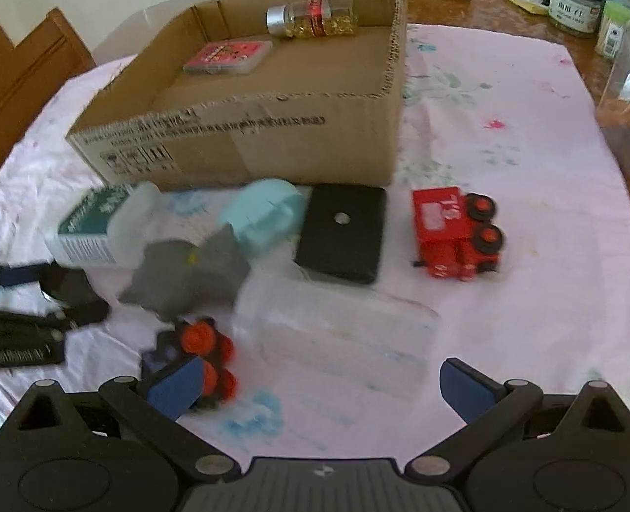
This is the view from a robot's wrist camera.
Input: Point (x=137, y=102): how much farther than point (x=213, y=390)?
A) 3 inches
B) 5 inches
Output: B
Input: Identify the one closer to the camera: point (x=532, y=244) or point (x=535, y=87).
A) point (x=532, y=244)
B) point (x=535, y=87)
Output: A
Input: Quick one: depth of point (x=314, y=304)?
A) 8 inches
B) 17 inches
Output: A
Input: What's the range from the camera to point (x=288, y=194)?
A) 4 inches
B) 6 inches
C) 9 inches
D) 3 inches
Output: C
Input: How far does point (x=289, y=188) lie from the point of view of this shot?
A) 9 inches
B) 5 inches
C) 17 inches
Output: A
